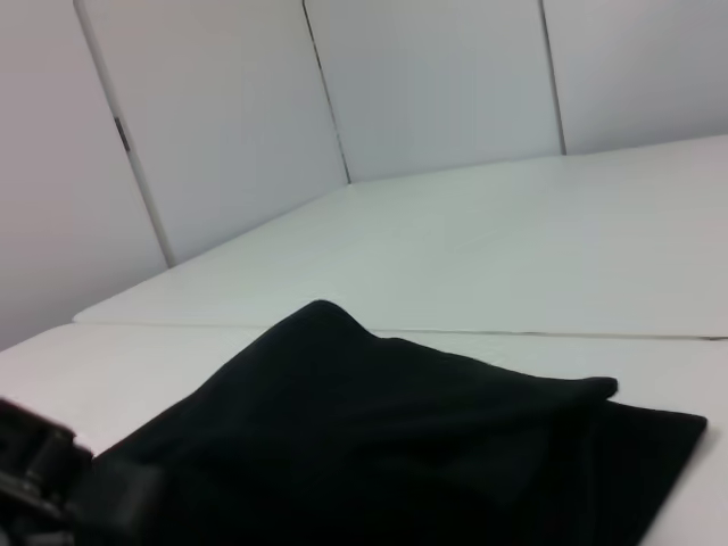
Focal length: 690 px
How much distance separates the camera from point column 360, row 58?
approx. 111 centimetres
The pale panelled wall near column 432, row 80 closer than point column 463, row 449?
no
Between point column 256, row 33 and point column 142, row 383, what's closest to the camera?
point column 142, row 383
